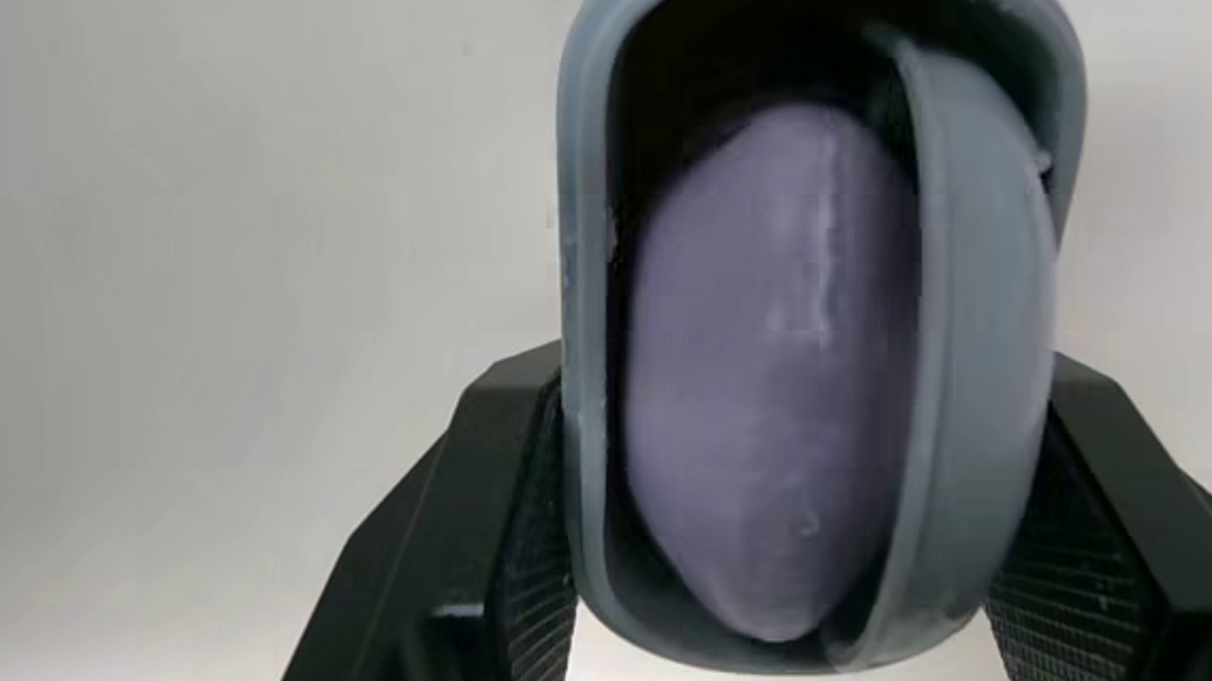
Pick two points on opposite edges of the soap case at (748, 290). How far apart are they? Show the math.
Actual size: about 3.7 cm
Edges: (562, 290), (1053, 290)
Size in pixels = 1053 - 562 = 491 px
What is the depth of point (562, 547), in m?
0.07
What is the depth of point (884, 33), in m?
0.06
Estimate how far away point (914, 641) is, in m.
0.07
